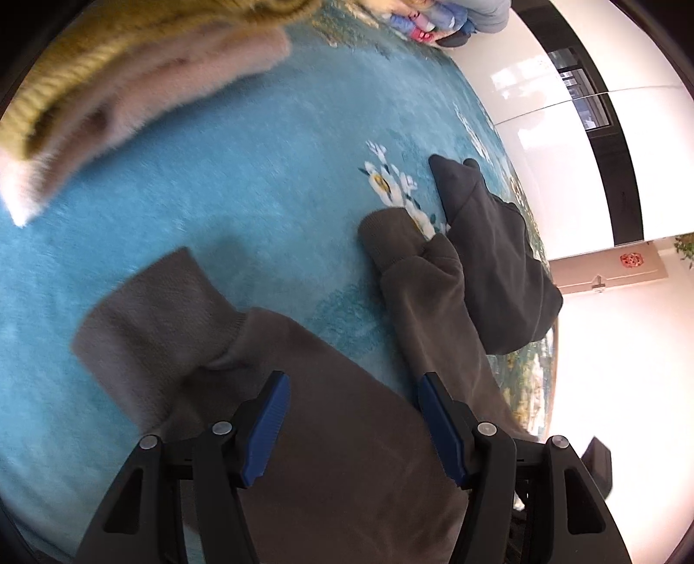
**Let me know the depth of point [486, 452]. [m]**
0.062 metres

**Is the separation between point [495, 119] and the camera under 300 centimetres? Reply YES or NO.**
YES

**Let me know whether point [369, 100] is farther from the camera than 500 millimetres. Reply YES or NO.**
NO

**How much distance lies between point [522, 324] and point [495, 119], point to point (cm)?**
149.7 centimetres

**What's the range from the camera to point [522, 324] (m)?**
0.324 metres

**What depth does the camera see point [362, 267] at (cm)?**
22.9 centimetres

